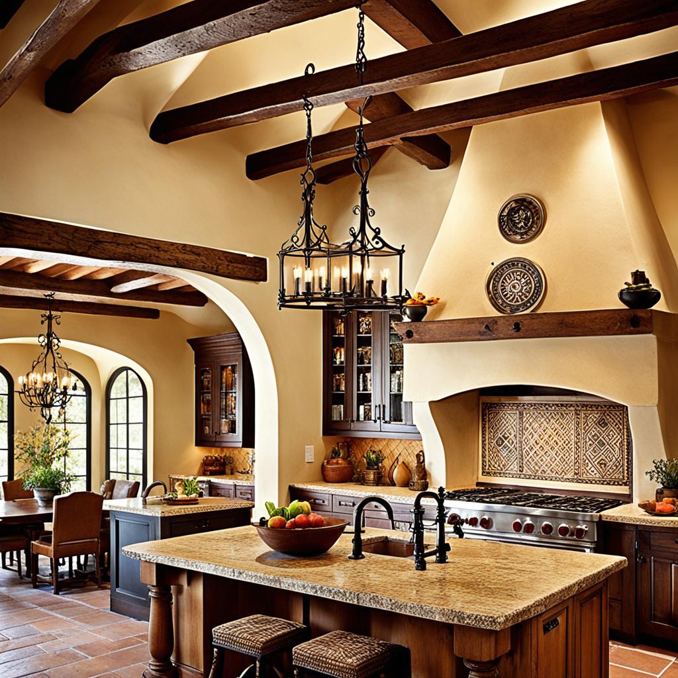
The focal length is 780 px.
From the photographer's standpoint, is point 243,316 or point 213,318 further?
point 213,318

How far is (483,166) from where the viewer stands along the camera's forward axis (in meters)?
6.68

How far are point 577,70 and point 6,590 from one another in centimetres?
700

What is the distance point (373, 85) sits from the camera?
16.9ft

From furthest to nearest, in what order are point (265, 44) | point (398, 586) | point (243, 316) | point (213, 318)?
point (213, 318), point (243, 316), point (265, 44), point (398, 586)

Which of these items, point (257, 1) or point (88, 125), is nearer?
point (257, 1)

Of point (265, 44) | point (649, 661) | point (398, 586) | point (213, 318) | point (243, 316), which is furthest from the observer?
point (213, 318)

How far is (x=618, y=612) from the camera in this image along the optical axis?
18.7 feet

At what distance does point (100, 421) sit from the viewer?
1188 centimetres

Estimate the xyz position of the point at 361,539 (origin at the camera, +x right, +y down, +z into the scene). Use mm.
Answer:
(124, 1122, 4387)

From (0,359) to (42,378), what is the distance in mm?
1541

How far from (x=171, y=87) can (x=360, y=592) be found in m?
4.41

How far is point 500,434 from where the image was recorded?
7.30 meters

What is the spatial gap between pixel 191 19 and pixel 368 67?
4.24 feet

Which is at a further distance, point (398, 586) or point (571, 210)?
point (571, 210)

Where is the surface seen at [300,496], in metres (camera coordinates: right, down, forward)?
(-0.38, 1.57, 7.81)

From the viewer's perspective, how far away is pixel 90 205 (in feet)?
19.9

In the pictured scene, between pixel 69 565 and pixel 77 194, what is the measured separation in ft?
13.1

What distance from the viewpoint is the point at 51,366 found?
440 inches

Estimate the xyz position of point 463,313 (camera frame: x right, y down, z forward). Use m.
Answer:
(1.05, -0.21, 6.61)

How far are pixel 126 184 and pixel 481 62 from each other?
3.05m

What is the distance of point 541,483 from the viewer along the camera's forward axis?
698 centimetres

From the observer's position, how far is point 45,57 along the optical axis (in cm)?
564
